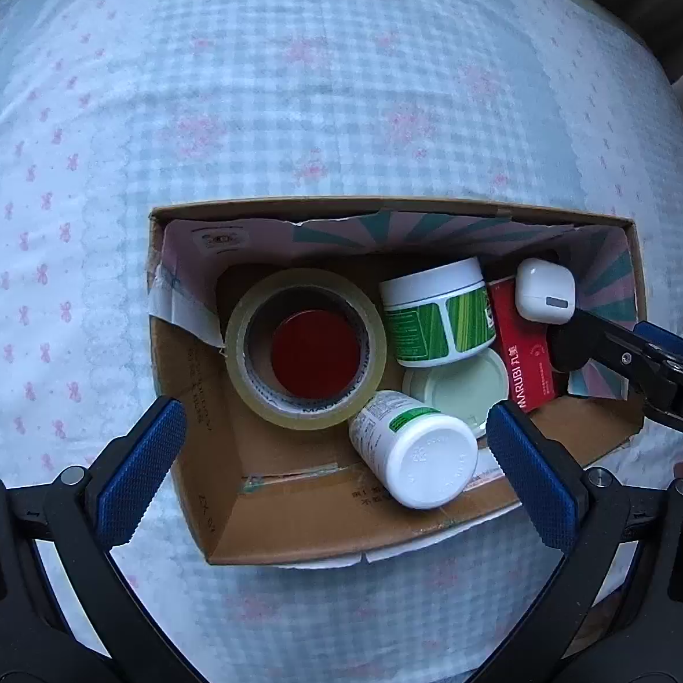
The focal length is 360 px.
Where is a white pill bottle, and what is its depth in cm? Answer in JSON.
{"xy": [412, 455], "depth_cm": 14.8}
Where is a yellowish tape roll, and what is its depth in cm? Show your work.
Position in the image: (305, 287)
Edges: (225, 349), (386, 349)
Apparent span = 386 - 225 = 161 px
True span ~ 9.5 cm
Depth = focal length * true span / apparent span = 360 * 9.5 / 161 = 21.2 cm
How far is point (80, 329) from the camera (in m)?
0.213
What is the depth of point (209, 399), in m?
0.192
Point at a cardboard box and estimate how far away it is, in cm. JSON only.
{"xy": [198, 467], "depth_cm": 15.3}
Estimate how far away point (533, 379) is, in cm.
23.4
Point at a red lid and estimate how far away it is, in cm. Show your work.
Position in the image: (315, 360)
Edges: (315, 309), (315, 400)
Apparent span = 400 - 309 = 91 px
True span ~ 5.4 cm
Depth = focal length * true span / apparent span = 360 * 5.4 / 91 = 21.4 cm
